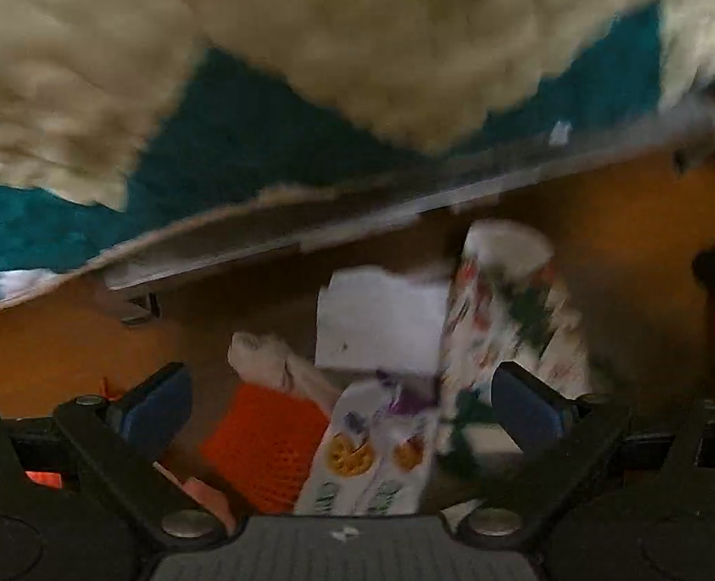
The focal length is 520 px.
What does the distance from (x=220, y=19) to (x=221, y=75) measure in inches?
0.83

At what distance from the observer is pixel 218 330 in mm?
431

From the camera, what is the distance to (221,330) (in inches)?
16.97

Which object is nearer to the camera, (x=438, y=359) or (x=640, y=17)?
(x=640, y=17)

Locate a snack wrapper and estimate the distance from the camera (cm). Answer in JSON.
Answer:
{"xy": [369, 463], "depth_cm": 37.4}

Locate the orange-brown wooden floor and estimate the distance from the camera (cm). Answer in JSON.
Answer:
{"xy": [626, 226], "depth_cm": 46.0}

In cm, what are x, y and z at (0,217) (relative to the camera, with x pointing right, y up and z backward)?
(-13.5, 2.5, -16.2)

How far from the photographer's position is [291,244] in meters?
0.367

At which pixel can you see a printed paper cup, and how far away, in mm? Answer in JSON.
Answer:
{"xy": [494, 282], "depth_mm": 408}

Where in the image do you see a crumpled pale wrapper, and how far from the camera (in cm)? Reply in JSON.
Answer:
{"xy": [271, 359], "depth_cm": 40.4}

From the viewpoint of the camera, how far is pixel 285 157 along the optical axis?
7.03 inches

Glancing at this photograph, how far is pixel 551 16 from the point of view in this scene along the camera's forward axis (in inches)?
5.36

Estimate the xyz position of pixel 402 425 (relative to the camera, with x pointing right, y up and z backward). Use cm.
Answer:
(3.5, -10.4, -39.0)

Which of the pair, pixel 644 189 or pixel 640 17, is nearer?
pixel 640 17

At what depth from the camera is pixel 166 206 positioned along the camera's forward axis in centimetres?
20.3

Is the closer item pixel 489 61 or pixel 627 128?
pixel 489 61

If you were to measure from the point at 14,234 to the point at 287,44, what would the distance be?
13.9 centimetres

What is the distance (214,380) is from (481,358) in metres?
0.219

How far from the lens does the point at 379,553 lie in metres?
0.057

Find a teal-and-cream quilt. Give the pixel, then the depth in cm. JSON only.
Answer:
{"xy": [223, 10], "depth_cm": 10.4}

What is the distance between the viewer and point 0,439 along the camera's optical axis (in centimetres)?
7.2

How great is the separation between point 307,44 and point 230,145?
0.051m
